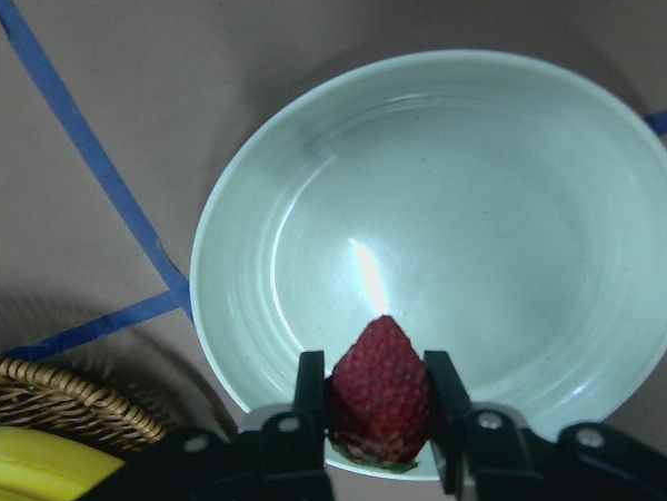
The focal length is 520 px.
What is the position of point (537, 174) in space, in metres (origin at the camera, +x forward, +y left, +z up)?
(0.199, -0.079, 0.029)

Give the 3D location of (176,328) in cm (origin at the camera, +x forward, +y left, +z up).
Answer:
(24.5, 7.4, -3.7)

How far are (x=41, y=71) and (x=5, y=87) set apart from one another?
0.017m

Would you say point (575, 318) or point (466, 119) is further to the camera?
point (575, 318)

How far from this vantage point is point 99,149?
8.10 inches

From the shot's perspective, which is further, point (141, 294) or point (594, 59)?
point (141, 294)

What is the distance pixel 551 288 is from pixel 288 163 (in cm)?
12.6

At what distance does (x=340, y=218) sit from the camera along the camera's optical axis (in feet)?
0.688

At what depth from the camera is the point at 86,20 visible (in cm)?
18.5

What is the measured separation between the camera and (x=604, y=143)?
0.602ft

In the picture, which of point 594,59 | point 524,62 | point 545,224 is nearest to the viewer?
point 524,62

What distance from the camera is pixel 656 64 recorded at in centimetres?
18.7

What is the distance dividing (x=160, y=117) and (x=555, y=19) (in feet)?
0.485

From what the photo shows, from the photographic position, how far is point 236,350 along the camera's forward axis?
0.227 meters

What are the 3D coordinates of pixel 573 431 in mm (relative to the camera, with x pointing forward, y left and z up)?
(107, -50, -38)

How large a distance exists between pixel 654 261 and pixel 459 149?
9.0 centimetres

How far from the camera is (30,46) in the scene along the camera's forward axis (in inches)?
7.45

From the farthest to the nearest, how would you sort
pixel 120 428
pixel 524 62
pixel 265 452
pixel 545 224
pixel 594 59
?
1. pixel 120 428
2. pixel 545 224
3. pixel 594 59
4. pixel 524 62
5. pixel 265 452

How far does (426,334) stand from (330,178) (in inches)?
3.41

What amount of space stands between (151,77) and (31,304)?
0.405 ft

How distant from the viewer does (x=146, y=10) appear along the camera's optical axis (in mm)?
183

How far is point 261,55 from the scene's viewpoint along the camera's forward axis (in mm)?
188
